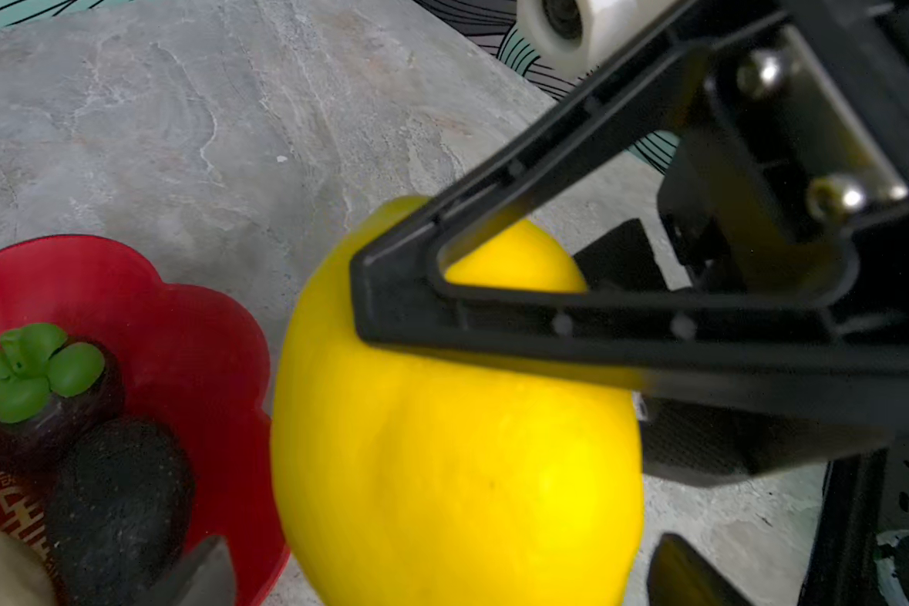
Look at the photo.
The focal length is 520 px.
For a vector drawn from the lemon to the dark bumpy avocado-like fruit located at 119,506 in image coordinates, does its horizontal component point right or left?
Left
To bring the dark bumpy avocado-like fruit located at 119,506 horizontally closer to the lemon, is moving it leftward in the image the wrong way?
Yes
